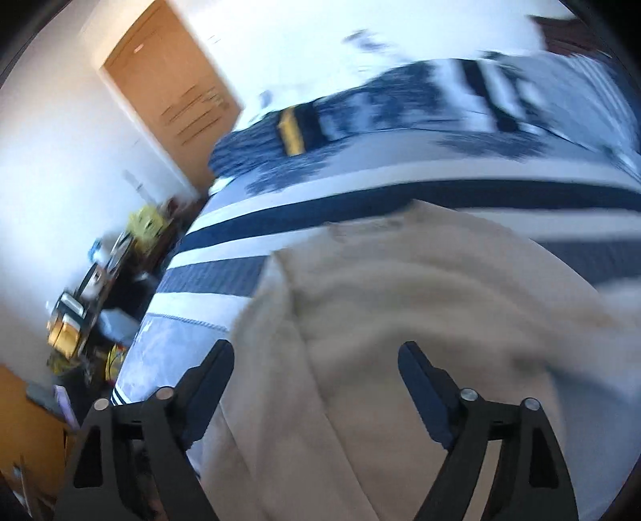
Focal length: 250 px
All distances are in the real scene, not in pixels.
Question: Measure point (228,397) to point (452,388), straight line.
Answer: 29.4 centimetres

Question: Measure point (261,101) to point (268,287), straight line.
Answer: 105.9 centimetres

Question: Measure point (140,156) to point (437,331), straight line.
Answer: 251.9 centimetres

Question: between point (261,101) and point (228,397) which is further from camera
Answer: Point (261,101)

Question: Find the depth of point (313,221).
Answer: 48.1 centimetres

